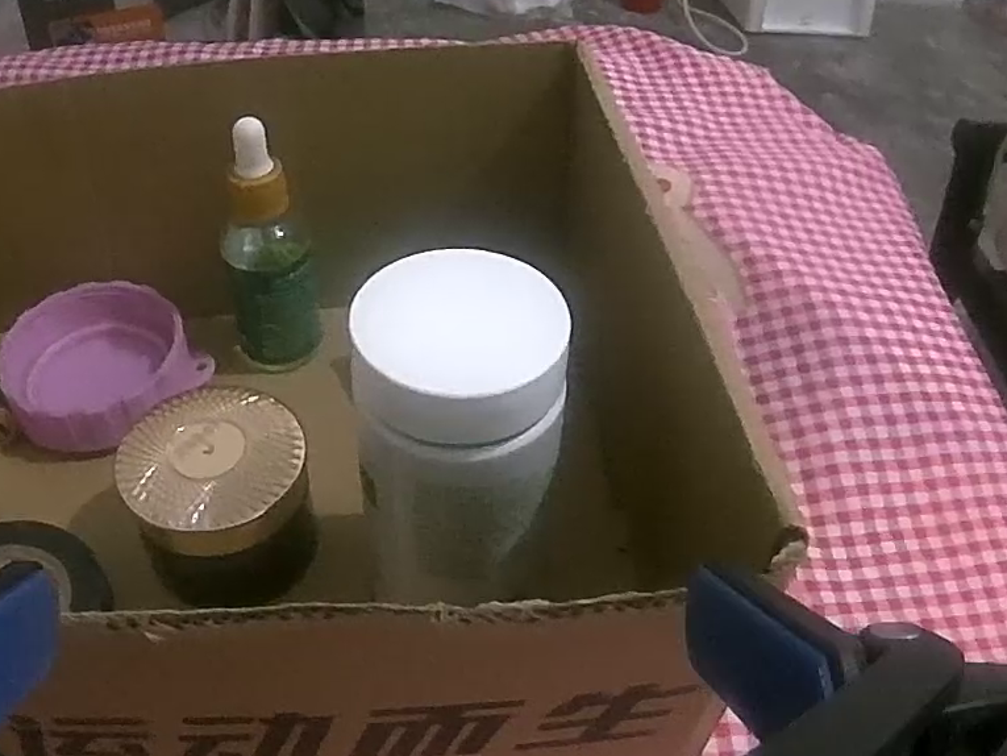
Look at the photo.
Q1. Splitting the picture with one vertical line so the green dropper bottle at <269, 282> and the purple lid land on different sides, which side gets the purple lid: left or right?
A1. Left

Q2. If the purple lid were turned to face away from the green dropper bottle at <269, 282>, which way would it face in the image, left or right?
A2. Left

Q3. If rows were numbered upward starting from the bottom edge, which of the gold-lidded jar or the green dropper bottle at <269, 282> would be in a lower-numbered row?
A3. The gold-lidded jar

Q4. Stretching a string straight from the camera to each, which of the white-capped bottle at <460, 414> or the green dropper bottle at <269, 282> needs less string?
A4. The white-capped bottle

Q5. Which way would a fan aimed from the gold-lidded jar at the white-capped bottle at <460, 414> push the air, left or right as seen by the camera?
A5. Right

